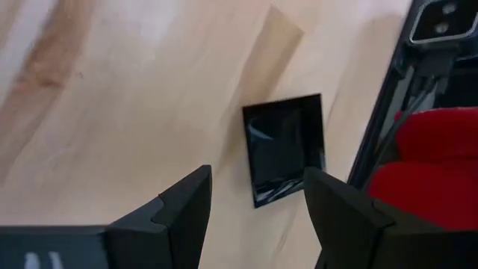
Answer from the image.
Looking at the image, is the square black mini plate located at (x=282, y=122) situated on the gripper's left or right?
A) left
B) right
B
wrist view, how much up or down to line the jaws with the square black mini plate?
0.003 m up
Estimate the distance from the camera to the square black mini plate.
A) 0.182 m
B) 0.078 m
C) 0.119 m
D) 0.278 m
A
